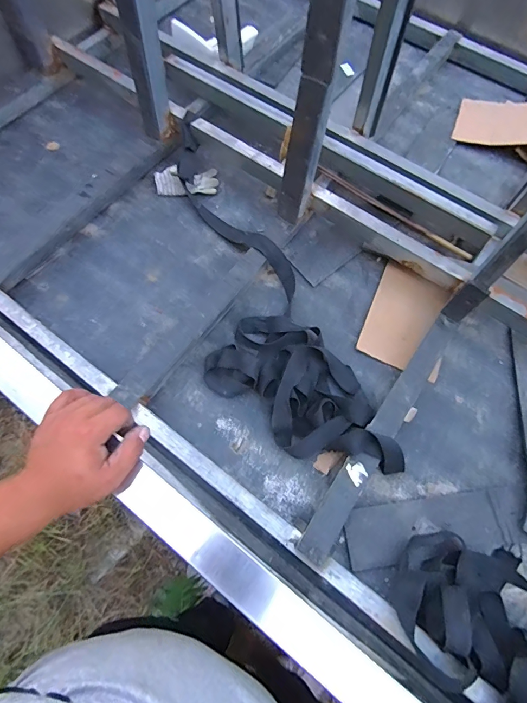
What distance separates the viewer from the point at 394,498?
0.795 m

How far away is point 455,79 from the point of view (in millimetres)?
1151

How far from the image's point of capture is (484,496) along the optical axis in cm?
78.7

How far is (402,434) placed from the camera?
2.762 feet

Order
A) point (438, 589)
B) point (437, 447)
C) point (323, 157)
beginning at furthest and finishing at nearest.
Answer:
point (323, 157) → point (437, 447) → point (438, 589)

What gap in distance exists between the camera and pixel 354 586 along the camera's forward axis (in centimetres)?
69.4

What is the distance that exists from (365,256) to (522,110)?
64.2 centimetres

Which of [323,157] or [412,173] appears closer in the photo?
[412,173]

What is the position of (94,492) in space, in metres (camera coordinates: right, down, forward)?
(-0.171, 0.142, 0.426)

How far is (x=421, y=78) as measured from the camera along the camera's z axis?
3.608 ft

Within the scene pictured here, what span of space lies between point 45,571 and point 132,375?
84.4cm

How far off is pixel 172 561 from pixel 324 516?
79.6cm

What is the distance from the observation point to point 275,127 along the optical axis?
1034mm

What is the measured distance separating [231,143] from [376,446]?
0.761 metres

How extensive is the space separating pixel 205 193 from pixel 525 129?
874 millimetres

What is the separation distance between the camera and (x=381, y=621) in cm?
67.5

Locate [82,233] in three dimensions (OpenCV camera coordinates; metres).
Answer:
(-0.438, -0.288, 0.966)

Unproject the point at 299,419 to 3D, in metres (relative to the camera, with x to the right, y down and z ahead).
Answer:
(0.073, 0.133, 0.818)

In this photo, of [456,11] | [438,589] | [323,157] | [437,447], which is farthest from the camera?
[456,11]

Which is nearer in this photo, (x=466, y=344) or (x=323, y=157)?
(x=466, y=344)

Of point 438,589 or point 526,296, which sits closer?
point 438,589

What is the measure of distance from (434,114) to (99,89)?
3.216 feet

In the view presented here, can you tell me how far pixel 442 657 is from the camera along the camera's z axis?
25.99 inches
